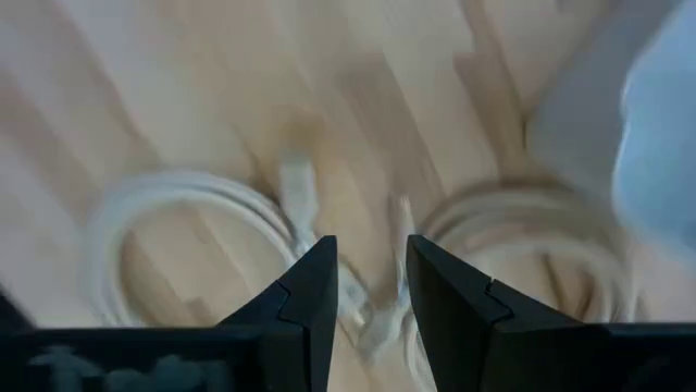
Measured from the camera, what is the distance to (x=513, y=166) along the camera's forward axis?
0.199m

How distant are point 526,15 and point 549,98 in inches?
1.74

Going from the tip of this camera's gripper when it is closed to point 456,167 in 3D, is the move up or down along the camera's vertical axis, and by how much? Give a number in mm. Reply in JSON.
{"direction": "up", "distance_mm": 34}

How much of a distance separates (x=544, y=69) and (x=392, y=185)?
100 millimetres

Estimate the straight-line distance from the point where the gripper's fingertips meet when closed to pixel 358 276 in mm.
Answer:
116

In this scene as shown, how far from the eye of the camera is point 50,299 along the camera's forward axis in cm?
22.9

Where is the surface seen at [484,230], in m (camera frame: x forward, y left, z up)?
(0.204, -0.080, -0.020)

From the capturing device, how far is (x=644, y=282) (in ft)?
0.702

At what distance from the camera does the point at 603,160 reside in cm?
13.7

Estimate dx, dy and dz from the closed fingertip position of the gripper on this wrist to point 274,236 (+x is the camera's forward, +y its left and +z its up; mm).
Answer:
(88, 50, -5)

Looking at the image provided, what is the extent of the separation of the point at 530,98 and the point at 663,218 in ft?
0.356

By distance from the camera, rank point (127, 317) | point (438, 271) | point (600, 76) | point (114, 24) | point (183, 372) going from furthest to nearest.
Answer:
point (127, 317)
point (114, 24)
point (600, 76)
point (438, 271)
point (183, 372)

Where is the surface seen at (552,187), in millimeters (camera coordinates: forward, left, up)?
(202, -119, 4)

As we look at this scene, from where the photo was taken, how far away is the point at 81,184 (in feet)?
0.677

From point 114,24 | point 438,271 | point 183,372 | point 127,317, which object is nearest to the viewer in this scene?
point 183,372

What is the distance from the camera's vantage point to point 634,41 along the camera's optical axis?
0.496 ft

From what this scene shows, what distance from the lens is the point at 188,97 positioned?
0.627 feet

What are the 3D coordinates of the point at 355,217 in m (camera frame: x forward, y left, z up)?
(0.210, -0.005, -0.013)

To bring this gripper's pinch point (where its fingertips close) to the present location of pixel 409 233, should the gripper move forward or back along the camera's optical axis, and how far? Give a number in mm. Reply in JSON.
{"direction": "forward", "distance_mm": 103}

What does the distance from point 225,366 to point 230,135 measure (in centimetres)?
17.7

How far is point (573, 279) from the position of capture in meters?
0.217

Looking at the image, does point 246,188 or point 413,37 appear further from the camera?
point 246,188

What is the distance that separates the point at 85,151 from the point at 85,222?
0.145 ft

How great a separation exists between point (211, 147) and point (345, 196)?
80 millimetres

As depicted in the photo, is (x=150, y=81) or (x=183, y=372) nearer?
(x=183, y=372)

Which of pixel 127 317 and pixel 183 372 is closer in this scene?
pixel 183 372

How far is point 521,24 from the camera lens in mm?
178
